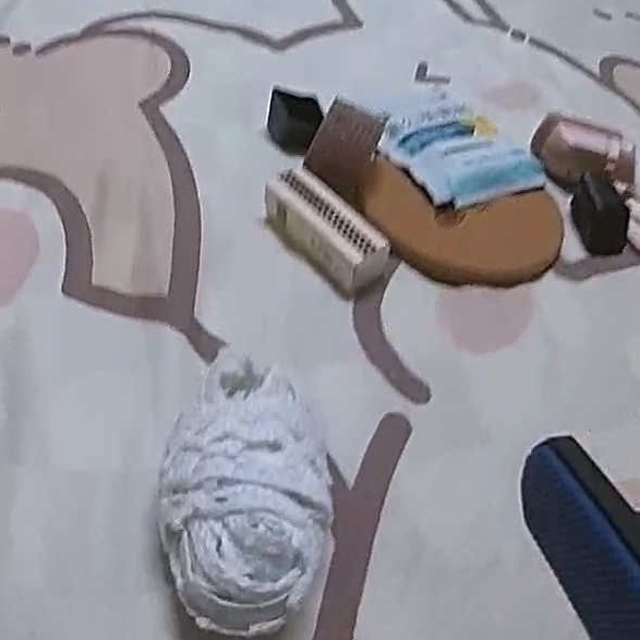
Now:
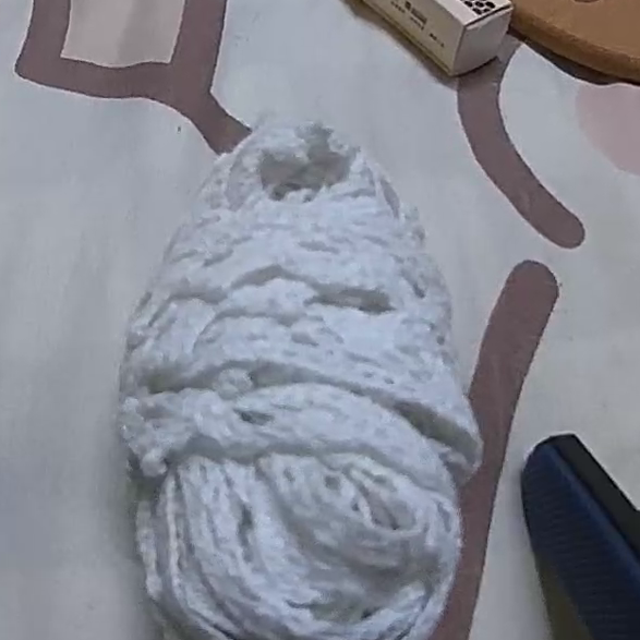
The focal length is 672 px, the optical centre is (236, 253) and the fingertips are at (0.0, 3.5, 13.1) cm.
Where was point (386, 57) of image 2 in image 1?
[306, 282]
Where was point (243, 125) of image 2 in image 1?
[216, 339]
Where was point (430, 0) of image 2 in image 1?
[334, 247]
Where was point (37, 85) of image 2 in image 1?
[79, 304]
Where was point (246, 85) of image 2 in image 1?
[217, 308]
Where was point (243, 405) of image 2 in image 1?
[215, 495]
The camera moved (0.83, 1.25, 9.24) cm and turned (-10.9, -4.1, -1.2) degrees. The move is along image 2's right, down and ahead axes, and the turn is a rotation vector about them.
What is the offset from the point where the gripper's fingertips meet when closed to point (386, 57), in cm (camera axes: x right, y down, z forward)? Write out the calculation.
Match in image 1: (306, 282)
Lens distortion: too large to triangulate
Depth: about 16.2 cm
Right of the camera: about 3.8 cm
Down from the camera: about -5.0 cm
From the fingertips = (right, down, depth) - fingertips = (3.8, -5.0, 16.2) - (0.0, 3.5, 13.1) = (3.8, -8.5, 3.1) cm
Between the fingers? no
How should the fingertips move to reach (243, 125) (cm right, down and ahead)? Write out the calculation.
Match in image 1: (216, 339)
Lens distortion: small
Corrected for the turn = (216, 339) rotated by (10.9, 4.1, 1.2) degrees = (264, 211)
Shift in y = 211 - 125 = 86 px
Pixels from centre = 211 - 253 = -42 px
Depth = (focal length * move down - pixels from centre * move ahead) / shift = (672 * 1.25 - (-42) * 9.24) / 86 = (840 - (-388.08)) / 86 = 1228.08 / 86 = 14.3 cm
Right of the camera = (x - centre x) * depth / focal length = (243 - 236) * 14.3 / 672 = 0.1 cm
Down from the camera = (y - centre y) * depth / focal length = (125 - 253) * 14.3 / 672 = -2.7 cm
From the fingertips = (right, down, depth) - fingertips = (0.1, -2.7, 14.3) - (0.0, 3.5, 13.1) = (0.1, -6.2, 1.2) cm
Between the fingers? no
